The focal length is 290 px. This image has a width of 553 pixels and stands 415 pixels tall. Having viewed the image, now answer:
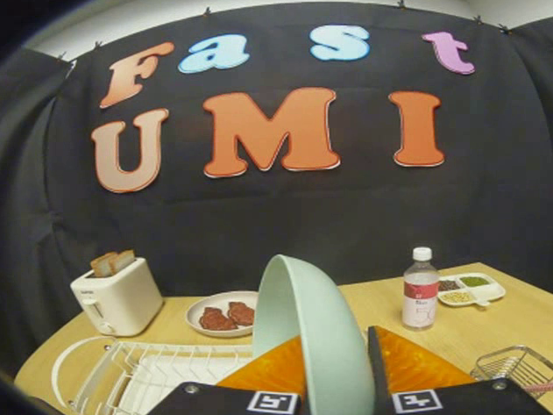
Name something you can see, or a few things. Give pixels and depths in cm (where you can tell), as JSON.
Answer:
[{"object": "clear bottle", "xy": [420, 289]}, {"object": "pale green plate", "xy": [311, 332], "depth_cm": 9.7}, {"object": "small wire basket", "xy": [516, 367]}, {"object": "white wire dish rack", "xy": [137, 376]}, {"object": "white toaster", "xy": [117, 296], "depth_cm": 48.5}, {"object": "divided snack tray", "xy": [471, 289], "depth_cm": 49.1}]

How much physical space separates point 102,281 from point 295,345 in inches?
20.75

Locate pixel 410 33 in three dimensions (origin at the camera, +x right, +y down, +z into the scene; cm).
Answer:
(37.0, -63.9, 66.6)

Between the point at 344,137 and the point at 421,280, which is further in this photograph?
the point at 344,137

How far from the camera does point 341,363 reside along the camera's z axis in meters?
0.087

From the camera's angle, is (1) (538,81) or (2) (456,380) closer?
(2) (456,380)

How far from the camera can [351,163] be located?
720 millimetres

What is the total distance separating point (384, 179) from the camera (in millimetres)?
717

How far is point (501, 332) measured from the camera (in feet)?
1.080

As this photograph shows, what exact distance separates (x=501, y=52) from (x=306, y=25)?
686 millimetres

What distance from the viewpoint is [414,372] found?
8.3 cm

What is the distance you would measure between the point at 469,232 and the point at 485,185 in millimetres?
176

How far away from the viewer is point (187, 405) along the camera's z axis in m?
0.067

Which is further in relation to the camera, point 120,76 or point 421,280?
point 120,76

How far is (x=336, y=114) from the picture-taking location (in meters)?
0.710

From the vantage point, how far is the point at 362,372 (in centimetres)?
8.6

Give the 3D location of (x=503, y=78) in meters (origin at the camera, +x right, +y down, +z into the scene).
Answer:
(0.713, -0.533, 0.641)

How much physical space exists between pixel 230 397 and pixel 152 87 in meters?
0.912
